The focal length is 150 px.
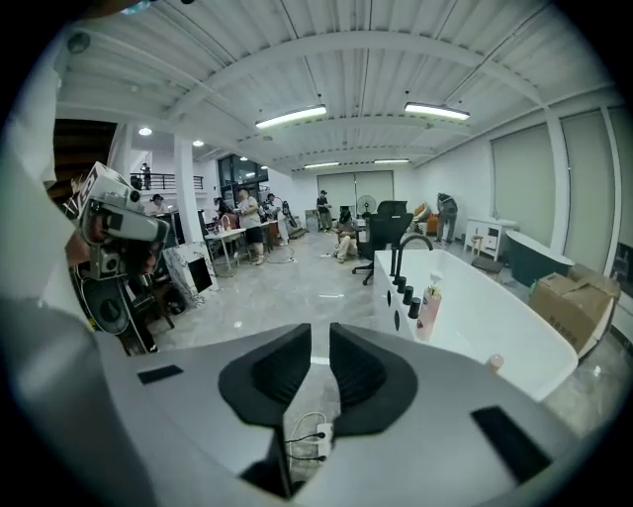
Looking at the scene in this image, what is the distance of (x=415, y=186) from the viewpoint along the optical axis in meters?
5.081

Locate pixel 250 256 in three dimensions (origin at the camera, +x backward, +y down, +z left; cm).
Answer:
(-309.3, 9.0, 148.5)

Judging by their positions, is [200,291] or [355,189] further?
[355,189]

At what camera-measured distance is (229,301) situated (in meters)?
1.750

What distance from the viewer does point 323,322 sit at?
4.402 ft

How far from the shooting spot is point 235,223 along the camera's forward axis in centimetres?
294.8

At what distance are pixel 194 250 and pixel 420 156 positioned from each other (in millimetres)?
6711

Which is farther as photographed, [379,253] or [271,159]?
[271,159]

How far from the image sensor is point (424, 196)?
15.934 feet

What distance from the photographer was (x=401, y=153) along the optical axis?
12.666 feet

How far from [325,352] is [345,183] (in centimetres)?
548.9

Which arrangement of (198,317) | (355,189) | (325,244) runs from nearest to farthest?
(198,317), (325,244), (355,189)

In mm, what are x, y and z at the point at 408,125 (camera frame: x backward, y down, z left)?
(-2178, -2565, -1813)

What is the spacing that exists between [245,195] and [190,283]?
207.5 cm

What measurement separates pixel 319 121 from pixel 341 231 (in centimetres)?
235.4

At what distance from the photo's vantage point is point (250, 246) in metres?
3.003

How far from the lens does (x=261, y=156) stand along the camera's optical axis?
3947mm
